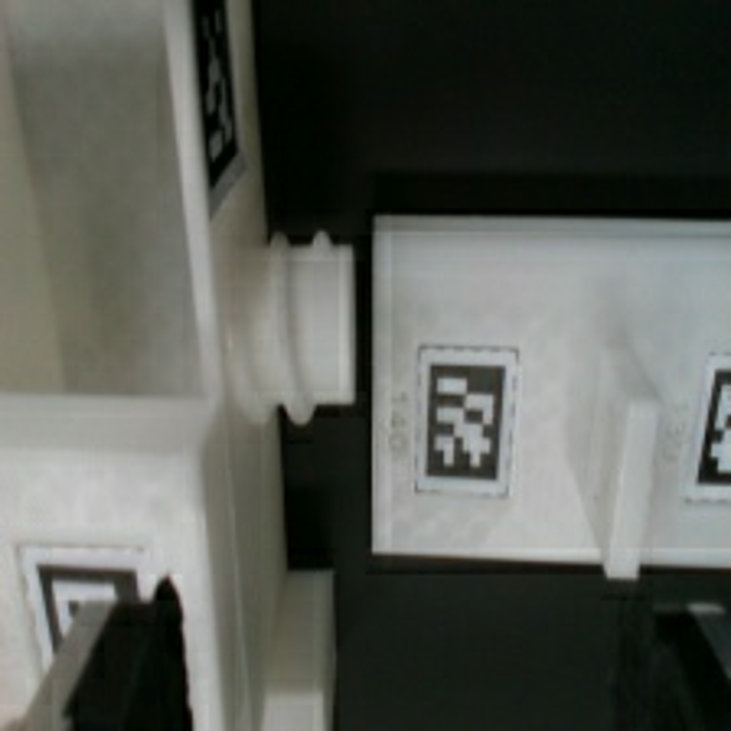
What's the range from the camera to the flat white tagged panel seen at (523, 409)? ~5.5 in
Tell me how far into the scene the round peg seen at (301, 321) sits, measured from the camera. ~4.2 in
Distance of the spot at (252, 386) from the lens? ~4.3 in
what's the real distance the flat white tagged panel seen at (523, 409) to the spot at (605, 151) ~1.7 in
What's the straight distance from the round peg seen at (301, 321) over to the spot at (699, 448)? ~4.3 in
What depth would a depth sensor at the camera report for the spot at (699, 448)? ~5.5 in
